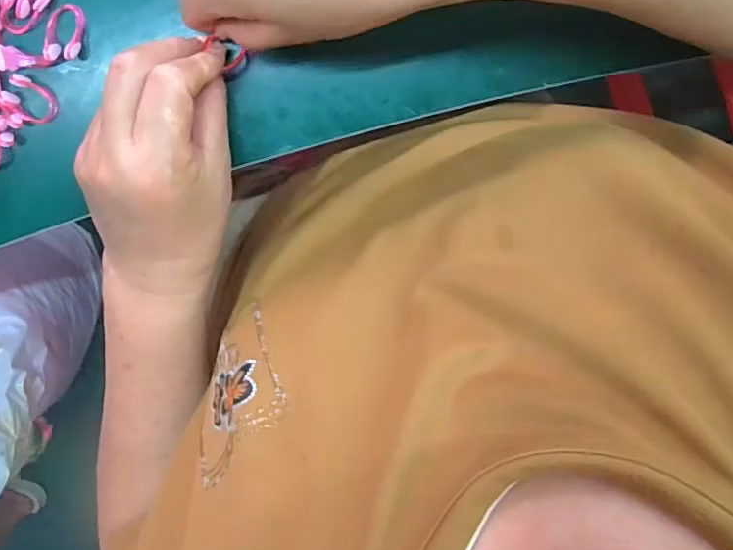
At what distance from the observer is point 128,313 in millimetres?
314

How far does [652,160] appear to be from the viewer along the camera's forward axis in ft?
0.763

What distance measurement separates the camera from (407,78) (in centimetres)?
32.1

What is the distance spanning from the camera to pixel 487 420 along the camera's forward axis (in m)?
0.191

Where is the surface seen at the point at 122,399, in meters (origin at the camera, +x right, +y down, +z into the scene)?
(-0.146, 0.076, 0.337)

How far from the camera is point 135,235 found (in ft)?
0.902

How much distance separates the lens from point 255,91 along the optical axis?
1.059 feet

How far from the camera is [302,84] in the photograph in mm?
320

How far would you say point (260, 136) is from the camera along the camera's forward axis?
12.93 inches

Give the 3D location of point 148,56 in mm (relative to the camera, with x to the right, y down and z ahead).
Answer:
(-94, -99, 244)

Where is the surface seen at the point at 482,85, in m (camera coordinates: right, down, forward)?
(0.068, -0.106, 0.324)

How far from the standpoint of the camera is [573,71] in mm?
323
